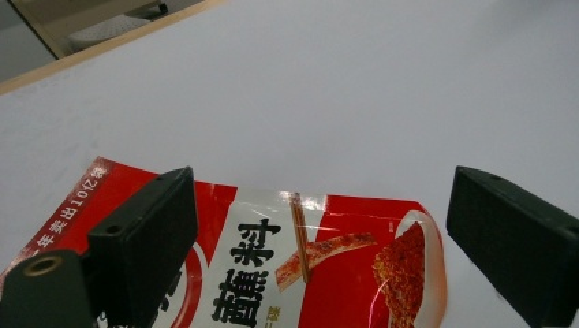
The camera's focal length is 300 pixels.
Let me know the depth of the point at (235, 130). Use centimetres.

About 23.4 centimetres from the camera.

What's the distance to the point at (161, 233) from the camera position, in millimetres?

76 millimetres from the camera.

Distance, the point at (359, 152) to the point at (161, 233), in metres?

roughly 0.153 metres

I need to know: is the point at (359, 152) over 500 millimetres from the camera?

no

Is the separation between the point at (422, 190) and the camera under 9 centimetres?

no

